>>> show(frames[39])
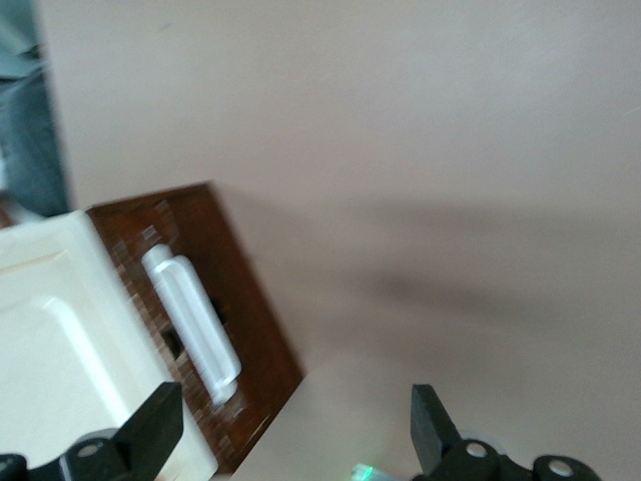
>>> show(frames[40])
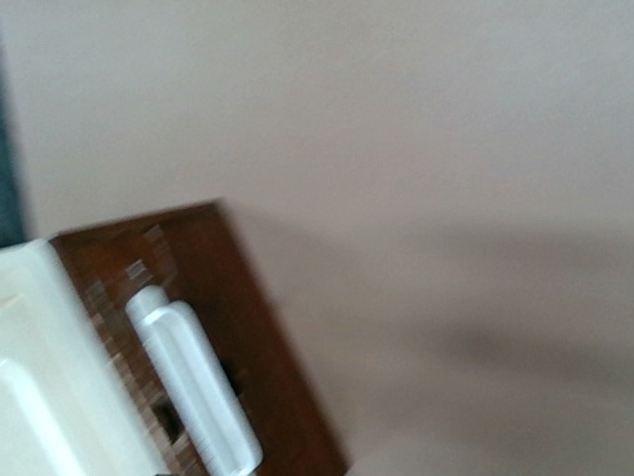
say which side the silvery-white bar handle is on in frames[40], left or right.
left
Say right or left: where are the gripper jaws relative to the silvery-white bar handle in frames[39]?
right
